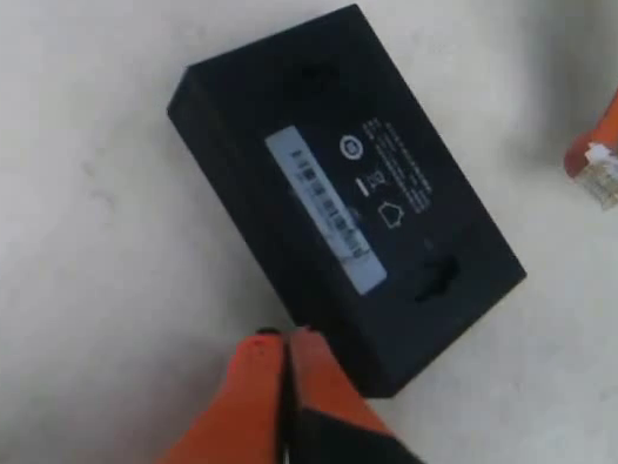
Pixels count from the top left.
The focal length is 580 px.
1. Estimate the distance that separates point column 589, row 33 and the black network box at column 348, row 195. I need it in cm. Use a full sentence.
From point column 589, row 33 to the black network box at column 348, row 195 it is 15.9 cm.
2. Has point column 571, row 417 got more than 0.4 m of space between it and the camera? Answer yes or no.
No.
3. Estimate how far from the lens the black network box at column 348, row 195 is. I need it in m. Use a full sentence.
Seen from the camera, the black network box at column 348, row 195 lies at a depth of 0.130 m.
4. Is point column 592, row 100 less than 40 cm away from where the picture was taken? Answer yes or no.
Yes.
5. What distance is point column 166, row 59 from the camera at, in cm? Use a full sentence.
The distance from the camera to point column 166, row 59 is 14.7 cm.
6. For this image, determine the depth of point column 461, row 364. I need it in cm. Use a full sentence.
The estimated depth of point column 461, row 364 from the camera is 16.5 cm.
